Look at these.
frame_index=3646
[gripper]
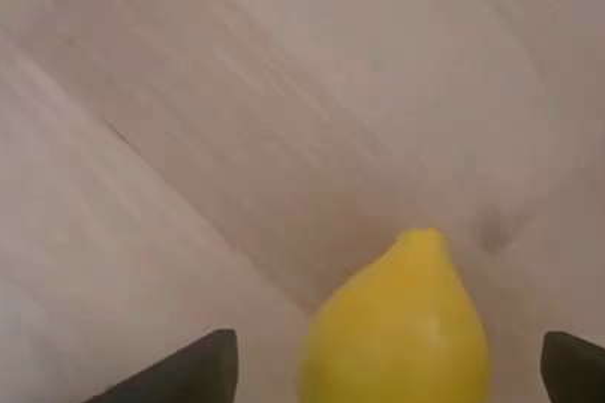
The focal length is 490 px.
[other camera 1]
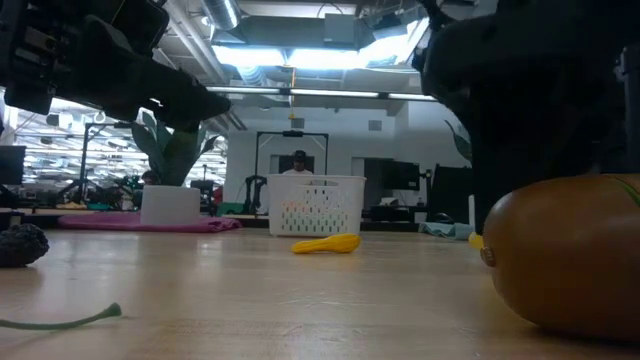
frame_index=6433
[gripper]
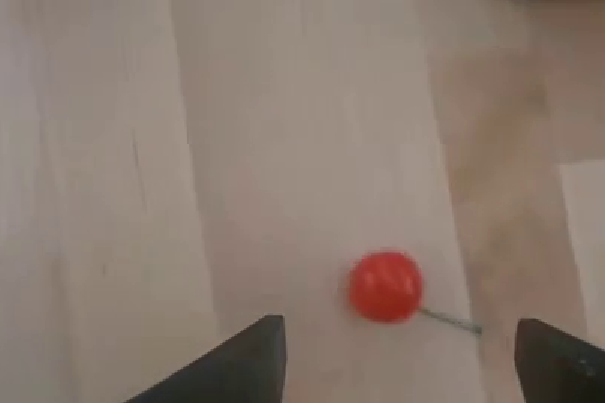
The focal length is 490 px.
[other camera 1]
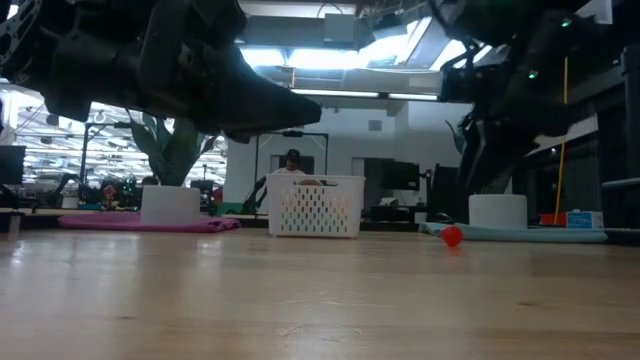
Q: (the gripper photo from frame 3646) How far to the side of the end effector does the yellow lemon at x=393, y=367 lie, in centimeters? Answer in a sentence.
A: The left-right offset of the yellow lemon at x=393, y=367 with respect to the end effector is 0.3 cm left.
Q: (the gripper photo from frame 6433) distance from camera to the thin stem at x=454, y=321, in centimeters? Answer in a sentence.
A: The distance from the camera to the thin stem at x=454, y=321 comes out to 18.3 cm.
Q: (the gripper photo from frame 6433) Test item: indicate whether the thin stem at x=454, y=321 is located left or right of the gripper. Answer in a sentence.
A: To grasp the thin stem at x=454, y=321, the jaws have to slide right.
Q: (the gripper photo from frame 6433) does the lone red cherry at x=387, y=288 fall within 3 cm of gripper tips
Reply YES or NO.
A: NO
